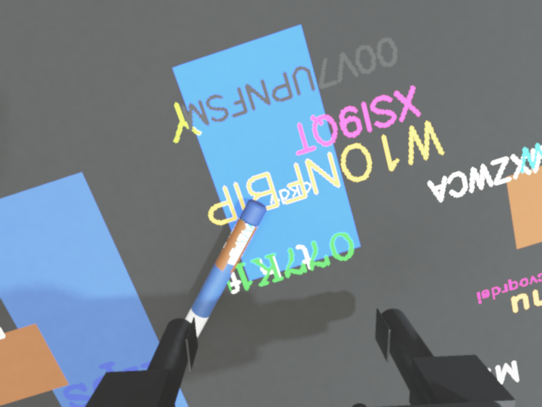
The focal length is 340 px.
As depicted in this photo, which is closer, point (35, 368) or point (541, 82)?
point (541, 82)

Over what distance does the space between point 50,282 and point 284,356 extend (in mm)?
128

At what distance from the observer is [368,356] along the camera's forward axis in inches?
7.50

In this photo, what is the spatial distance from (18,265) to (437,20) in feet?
0.75

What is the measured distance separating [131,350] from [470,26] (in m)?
0.23

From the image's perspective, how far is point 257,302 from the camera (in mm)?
180

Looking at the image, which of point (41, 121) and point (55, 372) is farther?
point (55, 372)

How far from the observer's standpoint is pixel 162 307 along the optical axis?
7.05 inches

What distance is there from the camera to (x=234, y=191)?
0.545 ft

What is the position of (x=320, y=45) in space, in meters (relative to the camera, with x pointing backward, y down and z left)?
(-0.152, -0.070, -0.022)

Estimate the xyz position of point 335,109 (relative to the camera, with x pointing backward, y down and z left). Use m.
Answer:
(-0.159, -0.043, -0.030)

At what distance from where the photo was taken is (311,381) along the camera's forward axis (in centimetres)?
19.3

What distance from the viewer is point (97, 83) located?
0.501ft

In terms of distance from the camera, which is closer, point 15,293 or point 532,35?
point 532,35

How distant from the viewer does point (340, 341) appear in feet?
0.61

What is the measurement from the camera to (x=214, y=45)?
0.15m

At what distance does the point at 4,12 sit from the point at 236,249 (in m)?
0.14
